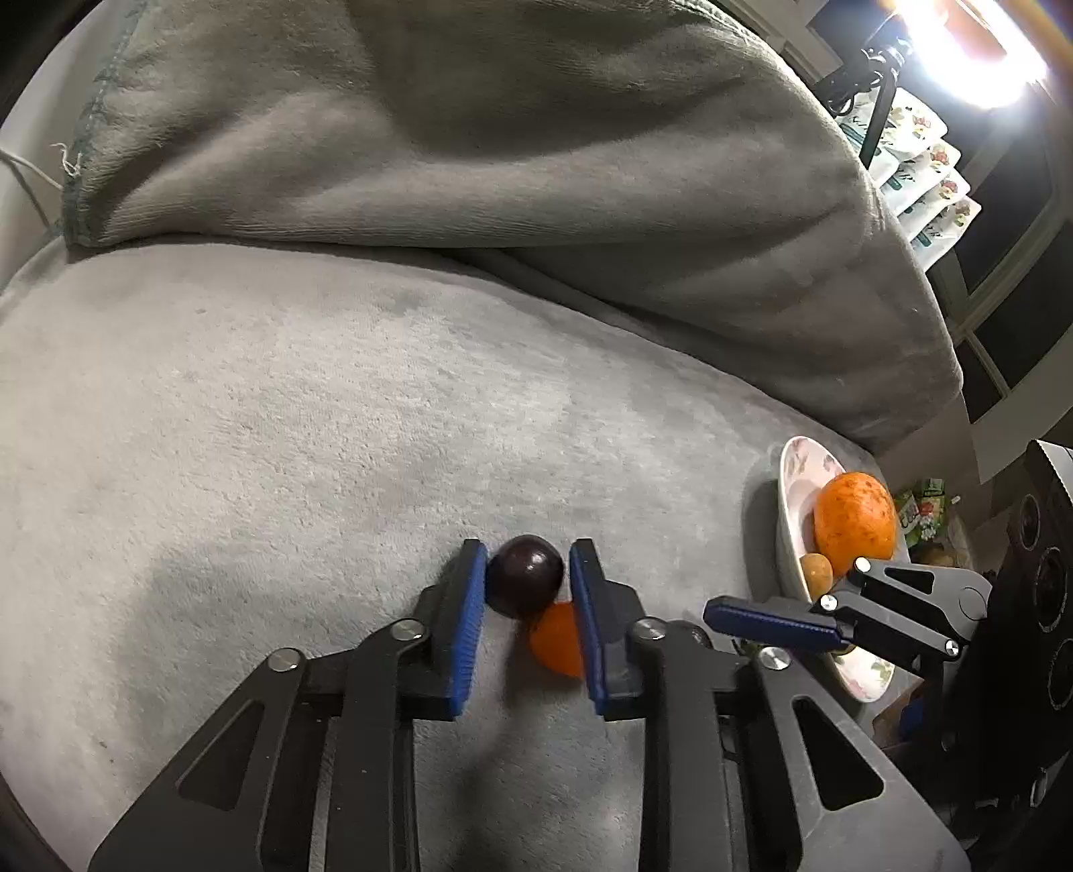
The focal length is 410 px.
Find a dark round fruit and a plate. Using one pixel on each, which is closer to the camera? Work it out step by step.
Dark round fruit: at (523, 579), depth ≈ 11.2 cm
Plate: at (806, 464), depth ≈ 22.9 cm
Depths: 11.2 < 22.9
Closer: dark round fruit
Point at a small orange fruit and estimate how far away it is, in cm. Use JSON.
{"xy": [553, 634], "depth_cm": 10.9}
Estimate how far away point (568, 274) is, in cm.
21.8
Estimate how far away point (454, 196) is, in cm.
15.6
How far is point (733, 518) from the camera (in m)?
0.20
